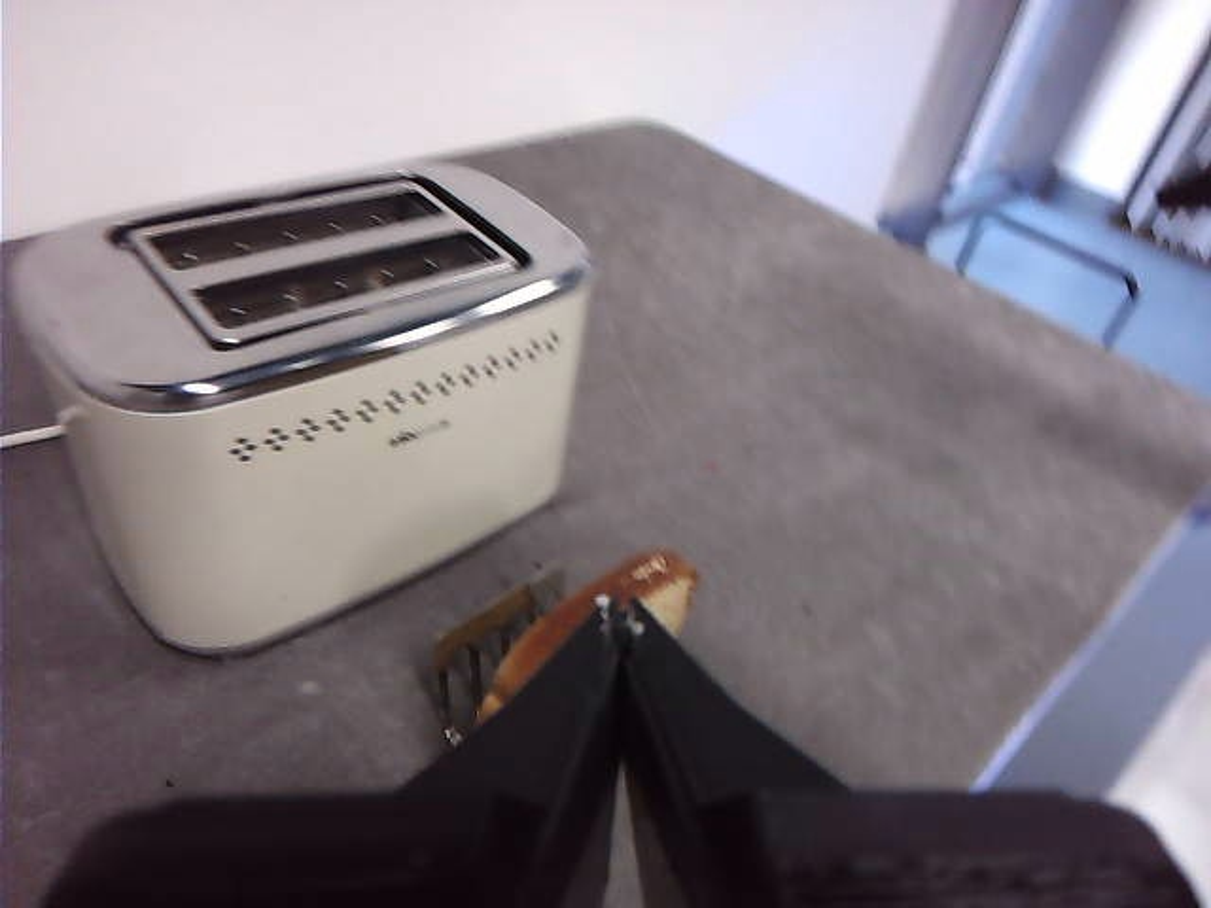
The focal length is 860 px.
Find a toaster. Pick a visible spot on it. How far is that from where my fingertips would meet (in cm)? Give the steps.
Where the fingertips would meet: at (626, 661), depth: about 12.3 cm
Toaster: at (313, 383), depth: about 35.2 cm
Ahead = object depth - fingertip depth = 35.2 - 12.3 = 22.9 cm
Right of the fingertips: about -12.6 cm
Down from the fingertips: about -5.9 cm
Total distance = sqrt(ahead^2 + right^2 + down^2) = sqrt(22.9^2 + (-12.6)^2 + (-5.9)^2) = 26.8 cm
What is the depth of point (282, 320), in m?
0.359
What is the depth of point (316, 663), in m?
0.448
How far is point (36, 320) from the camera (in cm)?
34.2
